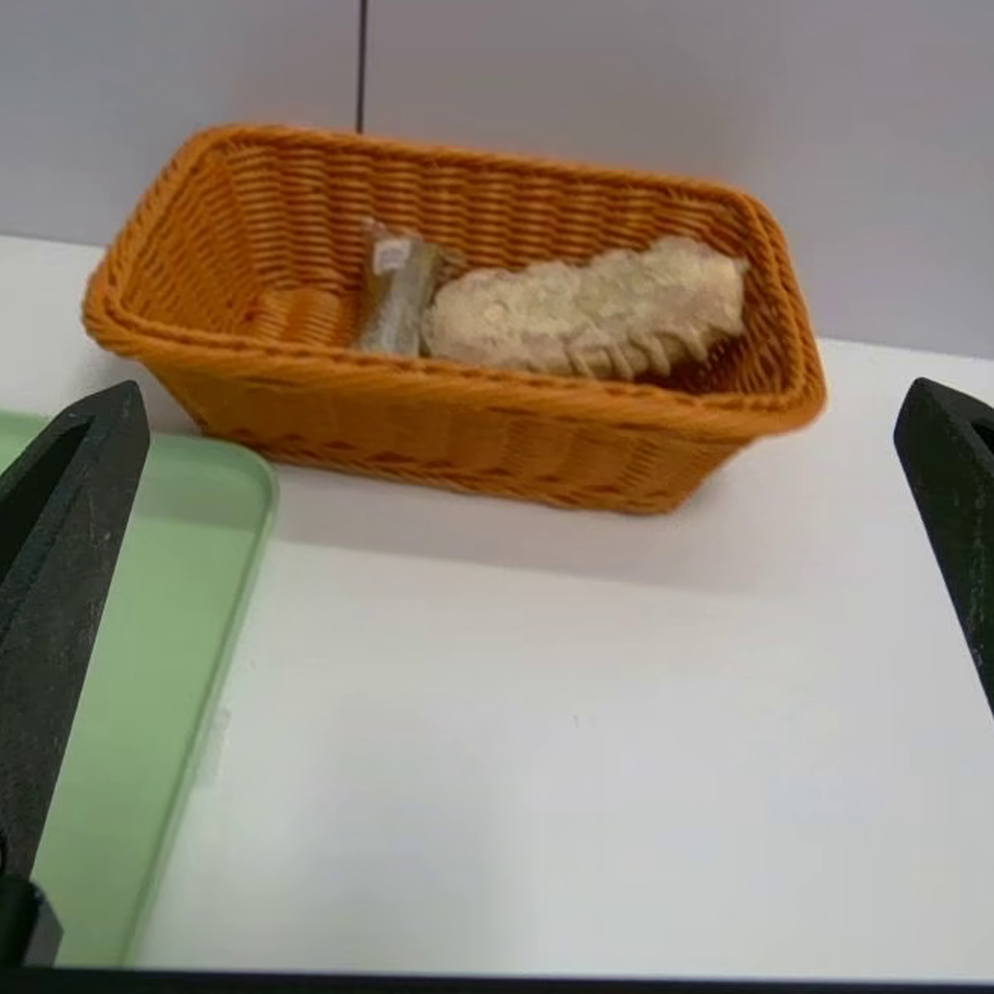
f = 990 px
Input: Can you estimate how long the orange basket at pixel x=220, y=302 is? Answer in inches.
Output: About 11.5 in
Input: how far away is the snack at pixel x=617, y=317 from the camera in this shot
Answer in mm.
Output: About 440 mm
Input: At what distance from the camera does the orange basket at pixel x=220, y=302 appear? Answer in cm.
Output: About 49.5 cm
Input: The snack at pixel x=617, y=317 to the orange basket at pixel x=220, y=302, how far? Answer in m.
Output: About 0.197 m
